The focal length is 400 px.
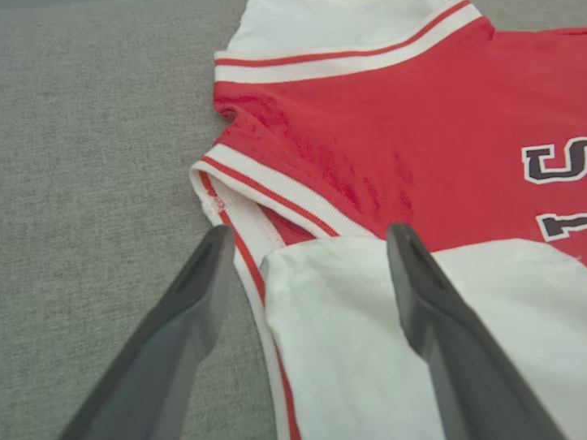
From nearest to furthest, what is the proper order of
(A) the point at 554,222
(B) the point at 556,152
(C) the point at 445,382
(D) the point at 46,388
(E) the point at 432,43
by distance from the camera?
1. (C) the point at 445,382
2. (D) the point at 46,388
3. (A) the point at 554,222
4. (B) the point at 556,152
5. (E) the point at 432,43

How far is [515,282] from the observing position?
15.4cm

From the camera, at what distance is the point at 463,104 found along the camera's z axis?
21.1 centimetres

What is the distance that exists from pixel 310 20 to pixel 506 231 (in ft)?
0.552

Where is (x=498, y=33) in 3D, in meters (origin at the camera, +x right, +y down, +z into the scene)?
(0.128, -0.117, 0.242)

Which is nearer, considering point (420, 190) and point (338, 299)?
point (338, 299)

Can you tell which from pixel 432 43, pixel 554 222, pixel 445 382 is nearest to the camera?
pixel 445 382

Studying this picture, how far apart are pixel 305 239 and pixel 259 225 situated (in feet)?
0.067

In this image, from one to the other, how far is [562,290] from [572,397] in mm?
38

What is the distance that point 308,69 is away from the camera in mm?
204

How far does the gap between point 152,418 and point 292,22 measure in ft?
0.766

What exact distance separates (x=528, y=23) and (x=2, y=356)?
1.158 feet

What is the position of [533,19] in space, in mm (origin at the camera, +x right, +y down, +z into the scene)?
(173, -144, 275)

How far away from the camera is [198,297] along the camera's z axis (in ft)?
0.267

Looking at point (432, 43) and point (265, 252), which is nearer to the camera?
point (265, 252)

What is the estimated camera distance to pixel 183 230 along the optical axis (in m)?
0.165

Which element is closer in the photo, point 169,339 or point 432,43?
point 169,339

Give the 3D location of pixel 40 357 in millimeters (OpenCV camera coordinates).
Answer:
(-89, 48, 138)

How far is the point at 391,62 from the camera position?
216 mm

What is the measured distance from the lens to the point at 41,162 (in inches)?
6.91

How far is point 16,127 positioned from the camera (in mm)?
184

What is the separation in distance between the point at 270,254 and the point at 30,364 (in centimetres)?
9.2

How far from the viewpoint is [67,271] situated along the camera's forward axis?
0.153 meters
